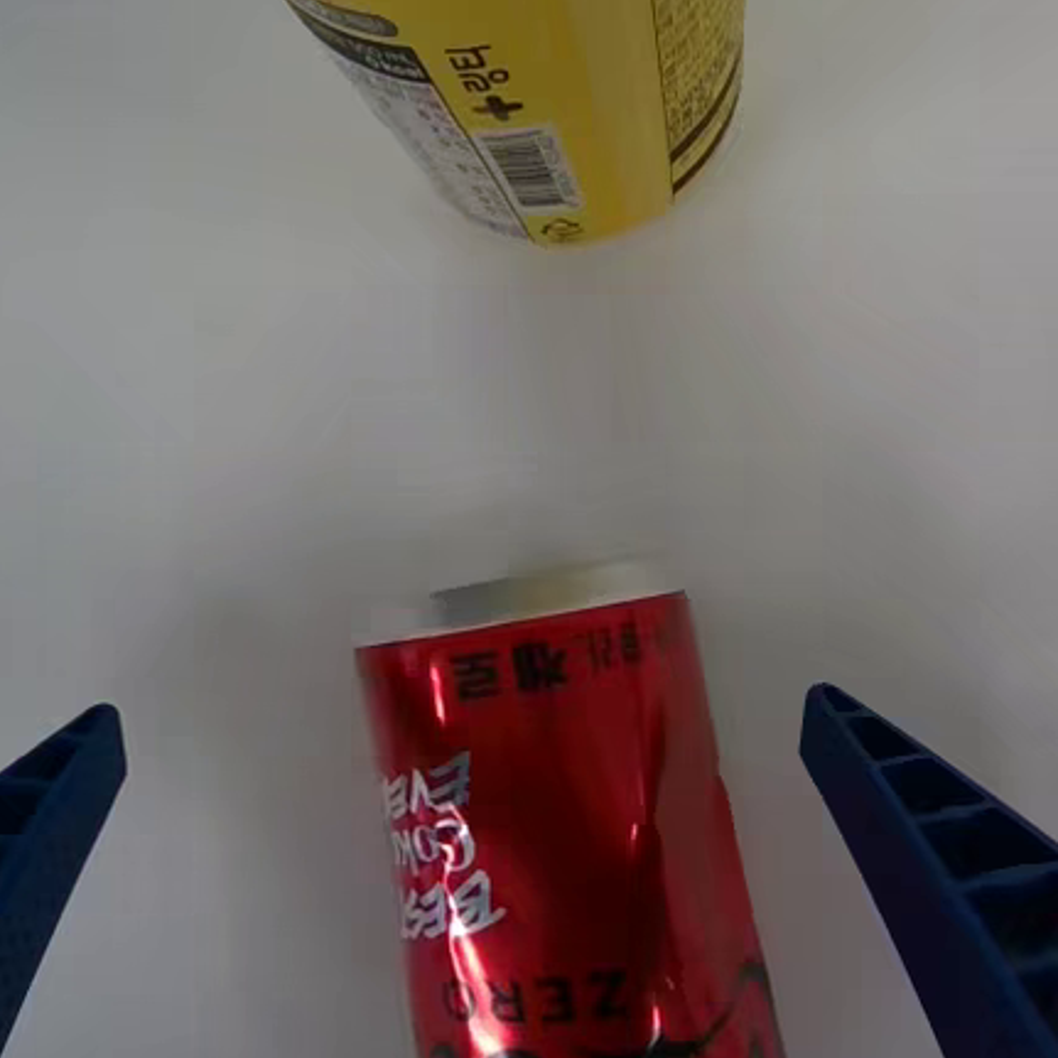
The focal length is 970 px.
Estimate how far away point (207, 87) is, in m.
0.21
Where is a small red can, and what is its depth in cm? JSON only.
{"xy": [568, 884], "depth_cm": 12.2}
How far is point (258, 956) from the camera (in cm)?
18.5
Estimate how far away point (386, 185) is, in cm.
19.6
